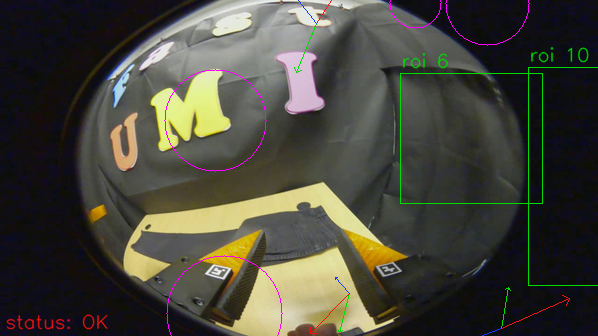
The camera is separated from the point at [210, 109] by 45.9 cm.
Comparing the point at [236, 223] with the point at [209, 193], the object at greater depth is the point at [209, 193].
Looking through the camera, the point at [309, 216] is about 43.6 cm away.
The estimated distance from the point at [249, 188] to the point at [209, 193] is 19.1 cm.
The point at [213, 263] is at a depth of 7.2 cm.
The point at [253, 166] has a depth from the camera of 58.2 cm.
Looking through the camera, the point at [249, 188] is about 61.3 cm away.
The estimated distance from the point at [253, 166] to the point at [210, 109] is 32.1 cm.
